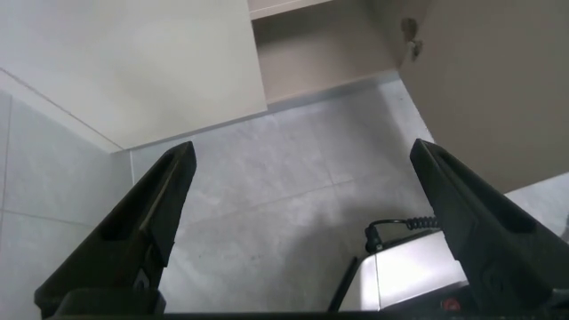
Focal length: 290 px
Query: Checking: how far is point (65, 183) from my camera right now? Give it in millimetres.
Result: ~577 mm.
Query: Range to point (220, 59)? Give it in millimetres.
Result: ~565 mm.
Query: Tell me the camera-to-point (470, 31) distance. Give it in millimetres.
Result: ~547 mm.
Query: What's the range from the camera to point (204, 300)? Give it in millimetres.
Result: ~736 mm.
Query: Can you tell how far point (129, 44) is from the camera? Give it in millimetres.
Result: ~472 mm.
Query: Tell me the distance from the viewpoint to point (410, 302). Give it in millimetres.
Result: ~501 mm.
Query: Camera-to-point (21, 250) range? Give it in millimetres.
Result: ~454 mm.
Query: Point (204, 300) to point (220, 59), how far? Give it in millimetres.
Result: ~583 mm.
